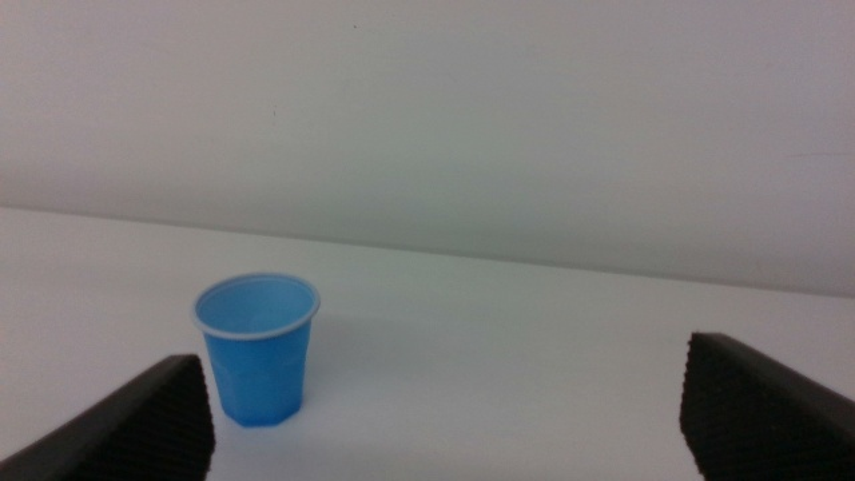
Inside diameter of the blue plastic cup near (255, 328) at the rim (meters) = 0.064 m
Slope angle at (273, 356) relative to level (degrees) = 83°
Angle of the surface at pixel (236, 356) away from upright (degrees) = 8°
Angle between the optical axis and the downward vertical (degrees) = 65°
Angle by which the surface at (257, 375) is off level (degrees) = 81°
